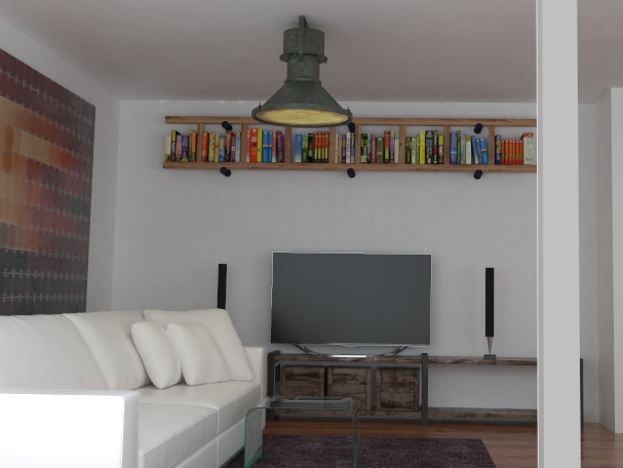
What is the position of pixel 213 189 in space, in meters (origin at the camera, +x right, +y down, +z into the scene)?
(-0.78, -0.36, 7.39)

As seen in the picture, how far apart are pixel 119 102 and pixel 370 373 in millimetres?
2986

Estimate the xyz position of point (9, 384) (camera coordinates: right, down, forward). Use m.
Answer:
(-1.13, 0.56, 3.52)

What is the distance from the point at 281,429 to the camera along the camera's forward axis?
6474 mm

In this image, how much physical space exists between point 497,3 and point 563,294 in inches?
116

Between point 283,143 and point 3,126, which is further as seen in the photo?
point 283,143

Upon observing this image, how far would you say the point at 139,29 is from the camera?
5482 mm

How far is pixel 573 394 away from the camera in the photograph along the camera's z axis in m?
2.17

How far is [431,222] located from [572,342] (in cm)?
504

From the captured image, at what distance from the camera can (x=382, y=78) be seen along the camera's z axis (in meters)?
6.51

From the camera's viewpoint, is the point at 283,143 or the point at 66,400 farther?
the point at 283,143

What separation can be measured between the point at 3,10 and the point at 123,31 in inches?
26.9

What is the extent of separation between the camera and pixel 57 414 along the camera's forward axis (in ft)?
10.0

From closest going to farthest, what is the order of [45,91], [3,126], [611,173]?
[3,126] → [45,91] → [611,173]

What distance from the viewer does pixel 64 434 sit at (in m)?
3.05

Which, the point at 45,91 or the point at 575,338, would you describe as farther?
the point at 45,91

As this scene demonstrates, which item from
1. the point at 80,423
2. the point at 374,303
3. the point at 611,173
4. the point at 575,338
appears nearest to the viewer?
the point at 575,338

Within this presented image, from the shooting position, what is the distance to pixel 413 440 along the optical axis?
19.3 feet

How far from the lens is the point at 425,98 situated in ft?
23.3

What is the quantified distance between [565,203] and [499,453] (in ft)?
12.0

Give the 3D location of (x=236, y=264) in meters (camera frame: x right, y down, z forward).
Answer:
(-0.59, 0.24, 7.33)

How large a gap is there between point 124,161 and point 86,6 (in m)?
2.51

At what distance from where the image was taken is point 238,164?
7.23 m
